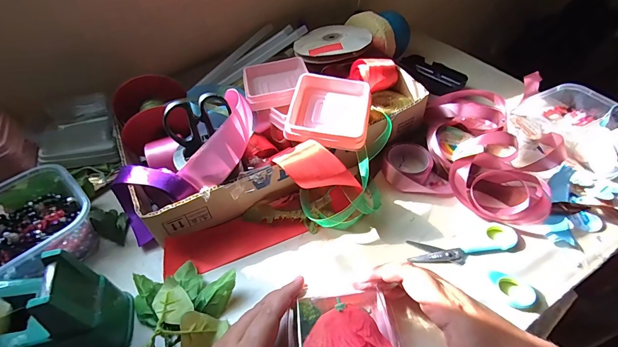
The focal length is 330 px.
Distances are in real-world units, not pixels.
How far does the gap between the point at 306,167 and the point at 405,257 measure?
5.48 inches

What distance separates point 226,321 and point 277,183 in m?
0.148

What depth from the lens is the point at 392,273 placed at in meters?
0.270

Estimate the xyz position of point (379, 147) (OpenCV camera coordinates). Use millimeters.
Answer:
(80, -29, 375)

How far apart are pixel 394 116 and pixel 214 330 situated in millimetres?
300

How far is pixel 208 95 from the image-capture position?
32.9 centimetres

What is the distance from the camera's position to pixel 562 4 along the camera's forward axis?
34.78 inches

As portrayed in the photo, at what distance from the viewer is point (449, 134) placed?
1.404 ft

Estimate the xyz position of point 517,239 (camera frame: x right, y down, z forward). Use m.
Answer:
(0.219, 0.070, 0.346)

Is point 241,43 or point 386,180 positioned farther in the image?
point 241,43

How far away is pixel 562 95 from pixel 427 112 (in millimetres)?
219

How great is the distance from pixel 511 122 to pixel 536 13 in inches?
30.32

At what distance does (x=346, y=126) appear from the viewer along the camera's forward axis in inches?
14.67

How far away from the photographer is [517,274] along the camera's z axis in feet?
1.060

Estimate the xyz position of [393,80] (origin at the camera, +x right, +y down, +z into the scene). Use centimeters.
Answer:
(11.5, -12.7, 44.8)

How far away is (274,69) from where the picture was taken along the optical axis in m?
0.475

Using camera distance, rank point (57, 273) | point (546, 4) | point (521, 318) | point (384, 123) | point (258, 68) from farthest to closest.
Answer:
point (546, 4) → point (258, 68) → point (384, 123) → point (521, 318) → point (57, 273)

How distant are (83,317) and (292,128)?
9.82 inches

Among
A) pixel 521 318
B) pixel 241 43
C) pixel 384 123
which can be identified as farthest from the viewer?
pixel 241 43

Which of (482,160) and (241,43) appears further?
(241,43)

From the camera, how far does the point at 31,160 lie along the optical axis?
40.8 centimetres

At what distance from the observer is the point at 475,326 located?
0.241m
